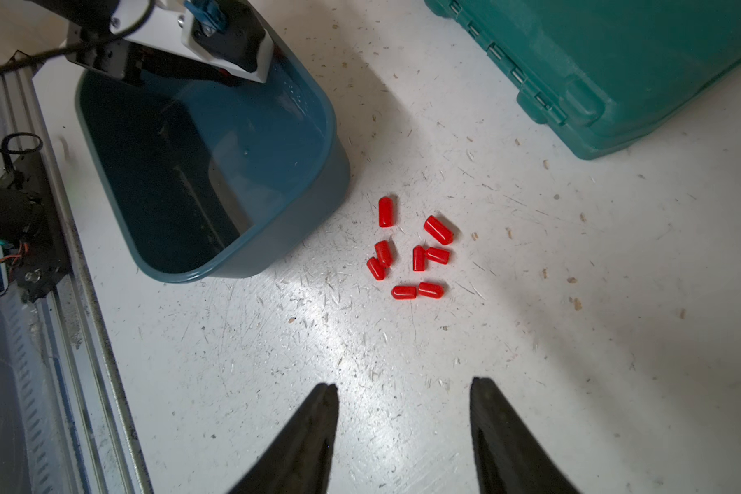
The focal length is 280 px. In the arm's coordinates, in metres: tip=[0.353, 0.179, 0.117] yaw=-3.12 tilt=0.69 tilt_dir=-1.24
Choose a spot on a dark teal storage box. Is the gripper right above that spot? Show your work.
Dark teal storage box: pixel (607, 64)
Going straight down, the gripper lands at: (435, 346)
Gap right in the picture ≈ 0.102 m
Gap up in the picture ≈ 0.151 m
Picture right, in the arm's axes = (cos(yaw), sin(yaw)) = (cos(-3.12), sin(-3.12)) = (-1.000, -0.022)
Picture up, in the arm's axes = (-sin(yaw), cos(yaw)) = (0.022, -1.000)
Move = gap right × picture right + gap up × picture up = 0.102 × (-1.000, -0.022) + 0.151 × (0.022, -1.000) = (-0.099, -0.153) m
Goal = tip + move = (0.353, 0.179) + (-0.099, -0.153) = (0.254, 0.026) m
Length of the move = √((-0.099)² + (-0.153)²) = 0.182 m
Lined up (within 0.02 m)? 0.182 ≥ 0.02, so no
